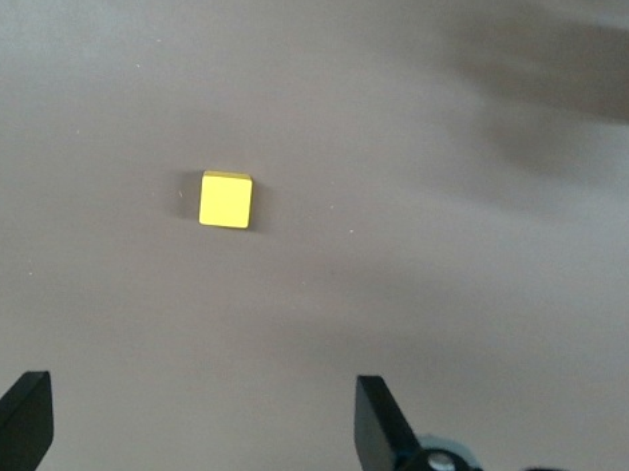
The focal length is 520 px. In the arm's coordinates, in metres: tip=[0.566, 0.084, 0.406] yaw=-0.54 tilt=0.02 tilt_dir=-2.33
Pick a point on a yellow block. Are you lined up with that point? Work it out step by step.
Yellow block: at (226, 192)
Going straight down, the gripper lands at: (230, 212)
Offset right in the picture ≈ -0.003 m
Offset up in the picture ≈ 0.020 m
Picture right, in the arm's axes = (cos(yaw), sin(yaw)) = (cos(-0.54), sin(-0.54)) = (0.858, -0.514)
Picture up, in the arm's axes = (-sin(yaw), cos(yaw)) = (0.514, 0.858)
Move = offset right * picture right + offset up * picture up = -0.003 * (0.858, -0.514) + 0.020 * (0.514, 0.858) = (0.008, 0.019) m
Goal = tip + move = (0.566, 0.084) + (0.008, 0.019) = (0.574, 0.103) m
Length of the move = sqrt(0.008^2 + 0.019^2) = 0.021 m
Lined up (within 0.02 m)? 0.021 >= 0.02, so no
